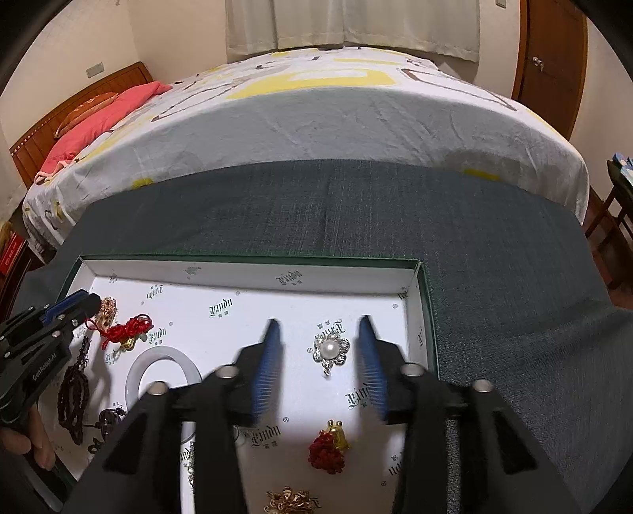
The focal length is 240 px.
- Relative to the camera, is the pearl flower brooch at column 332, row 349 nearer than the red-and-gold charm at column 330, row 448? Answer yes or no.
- No
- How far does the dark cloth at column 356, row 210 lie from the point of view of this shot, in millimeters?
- ~228 mm
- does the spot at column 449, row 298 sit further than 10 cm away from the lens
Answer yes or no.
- Yes
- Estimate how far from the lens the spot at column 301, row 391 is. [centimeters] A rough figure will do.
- ~12 cm
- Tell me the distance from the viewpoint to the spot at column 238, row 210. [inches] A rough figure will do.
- ~10 in
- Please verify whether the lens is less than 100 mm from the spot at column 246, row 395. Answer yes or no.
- Yes
